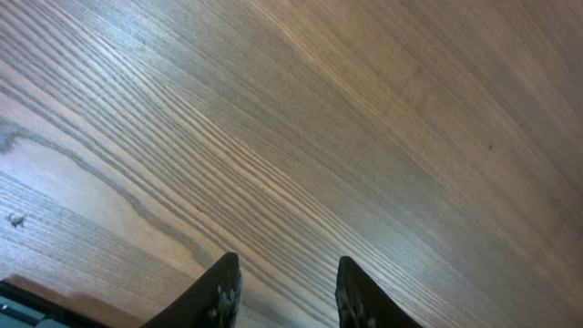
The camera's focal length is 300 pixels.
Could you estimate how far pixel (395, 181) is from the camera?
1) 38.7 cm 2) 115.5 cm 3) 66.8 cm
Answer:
1) 38.7 cm
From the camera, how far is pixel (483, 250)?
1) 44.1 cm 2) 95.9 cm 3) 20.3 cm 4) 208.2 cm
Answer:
1) 44.1 cm
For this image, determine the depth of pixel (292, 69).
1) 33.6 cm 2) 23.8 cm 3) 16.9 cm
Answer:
1) 33.6 cm
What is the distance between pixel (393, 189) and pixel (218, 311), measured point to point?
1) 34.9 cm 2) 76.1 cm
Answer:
1) 34.9 cm
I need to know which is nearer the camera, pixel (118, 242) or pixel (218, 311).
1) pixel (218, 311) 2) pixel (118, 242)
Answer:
1) pixel (218, 311)
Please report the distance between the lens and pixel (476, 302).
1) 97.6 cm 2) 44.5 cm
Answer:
2) 44.5 cm
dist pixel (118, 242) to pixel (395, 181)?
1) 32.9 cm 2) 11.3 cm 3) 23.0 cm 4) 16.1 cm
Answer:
1) 32.9 cm
